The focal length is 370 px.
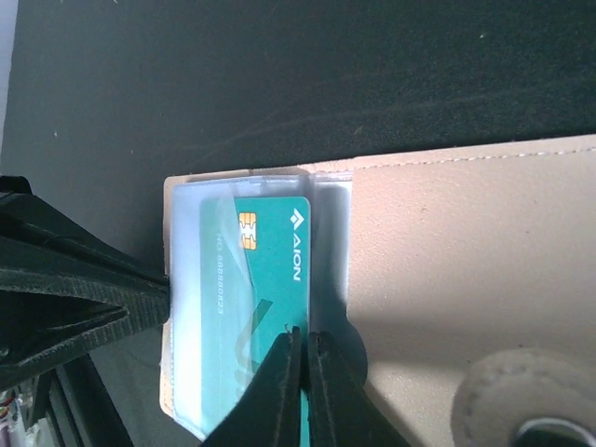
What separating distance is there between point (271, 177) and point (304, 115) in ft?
0.074

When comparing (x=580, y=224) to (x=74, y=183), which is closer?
(x=580, y=224)

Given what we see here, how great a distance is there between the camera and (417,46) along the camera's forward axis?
89 mm

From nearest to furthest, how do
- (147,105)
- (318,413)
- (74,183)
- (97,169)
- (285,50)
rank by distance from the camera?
(318,413)
(285,50)
(147,105)
(97,169)
(74,183)

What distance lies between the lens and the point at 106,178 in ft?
0.735

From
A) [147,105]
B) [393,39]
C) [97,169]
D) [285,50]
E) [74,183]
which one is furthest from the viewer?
[74,183]

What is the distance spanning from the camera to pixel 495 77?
7.6 centimetres

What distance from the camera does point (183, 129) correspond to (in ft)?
0.534

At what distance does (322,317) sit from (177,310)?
6.7cm

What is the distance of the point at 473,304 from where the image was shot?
7.5cm

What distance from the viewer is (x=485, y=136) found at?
7.7 cm

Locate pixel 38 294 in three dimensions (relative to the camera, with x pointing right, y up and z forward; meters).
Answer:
(-0.110, -0.030, 0.155)

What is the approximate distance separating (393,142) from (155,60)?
0.482 feet

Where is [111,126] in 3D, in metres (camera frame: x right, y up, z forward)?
(-0.113, 0.061, 0.222)

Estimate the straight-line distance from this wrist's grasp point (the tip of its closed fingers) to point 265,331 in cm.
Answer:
1.5

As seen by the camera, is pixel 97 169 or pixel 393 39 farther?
pixel 97 169

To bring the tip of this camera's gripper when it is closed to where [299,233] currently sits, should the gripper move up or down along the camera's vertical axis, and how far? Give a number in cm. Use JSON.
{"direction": "up", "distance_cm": 3.1}

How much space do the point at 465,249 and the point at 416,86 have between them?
0.135ft

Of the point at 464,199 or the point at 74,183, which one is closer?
the point at 464,199

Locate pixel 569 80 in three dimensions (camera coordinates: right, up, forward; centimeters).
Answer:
(5.2, 2.7, 6.8)

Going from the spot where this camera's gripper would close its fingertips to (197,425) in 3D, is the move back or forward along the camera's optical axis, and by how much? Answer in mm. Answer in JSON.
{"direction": "forward", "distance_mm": 37}

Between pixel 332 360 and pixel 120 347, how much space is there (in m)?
0.169

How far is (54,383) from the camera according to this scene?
0.904ft

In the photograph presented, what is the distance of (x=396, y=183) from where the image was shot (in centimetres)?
8.8

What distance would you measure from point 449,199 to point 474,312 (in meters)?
0.024

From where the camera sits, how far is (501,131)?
0.247 feet

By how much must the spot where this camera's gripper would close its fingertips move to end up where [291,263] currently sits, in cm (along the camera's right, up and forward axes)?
(-0.4, 2.3, 0.2)
